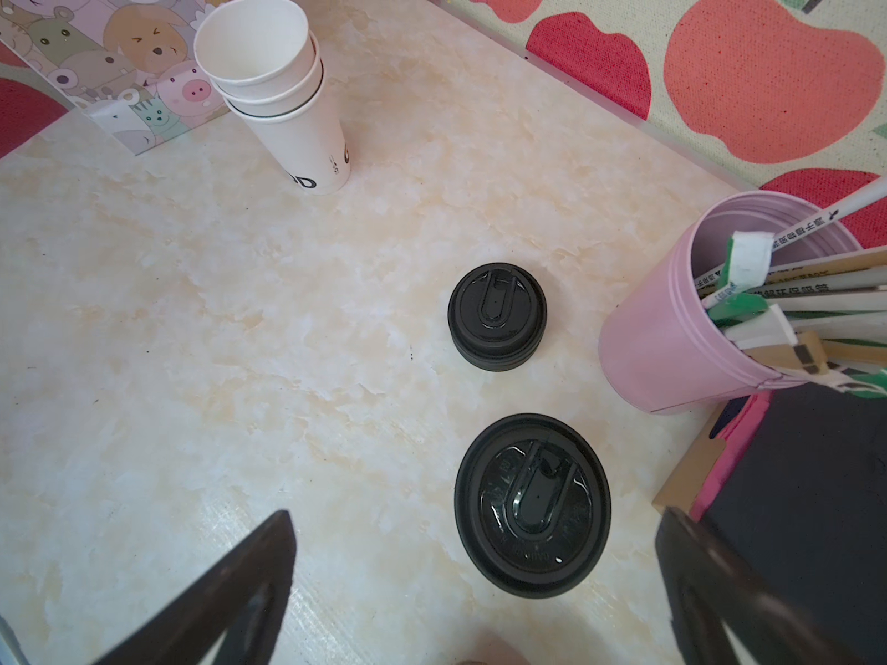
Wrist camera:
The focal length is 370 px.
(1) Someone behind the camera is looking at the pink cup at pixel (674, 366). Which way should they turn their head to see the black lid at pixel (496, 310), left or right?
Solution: Left.
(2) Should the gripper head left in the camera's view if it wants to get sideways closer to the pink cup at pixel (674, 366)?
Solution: No.
